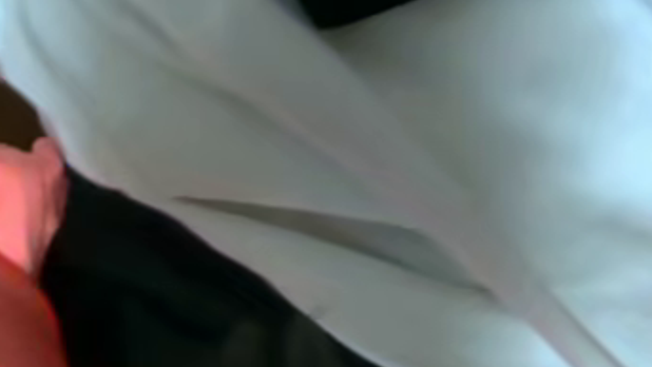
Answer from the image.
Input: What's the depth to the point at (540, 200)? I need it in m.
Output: around 0.098 meters
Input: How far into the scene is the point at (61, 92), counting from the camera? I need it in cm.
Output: around 12.3 centimeters
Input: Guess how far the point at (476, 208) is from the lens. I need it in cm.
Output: around 9.9 centimeters
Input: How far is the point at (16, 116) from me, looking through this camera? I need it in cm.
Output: around 16.9 centimeters
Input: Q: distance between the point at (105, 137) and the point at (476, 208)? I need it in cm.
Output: around 7.2 centimeters
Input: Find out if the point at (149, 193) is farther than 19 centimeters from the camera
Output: no
